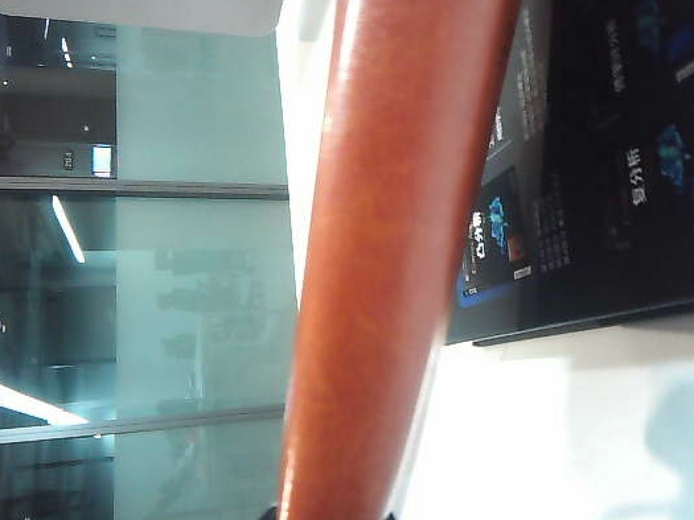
If you stretched a string from the spot at (247, 33) straight to the spot at (562, 404), how long would it be?
~648 millimeters.
Would you say the spot at (247, 33) lies more than 1000 millimeters from where the camera is? Yes or no?
No.
Could you tell me how far apart the spot at (395, 422) and the spot at (690, 210) really are?
~103 millimeters.
Where along the depth axis is the spot at (272, 428), counting from the camera?
~2773 millimeters.
How far back is the spot at (690, 210) relative to the spot at (395, 422), as seen by the camera?
~61 millimeters.
What's the depth of the spot at (562, 404) in this frame?
~232 millimeters.
Distance of the spot at (239, 205) from the lens?
~3044 millimeters.
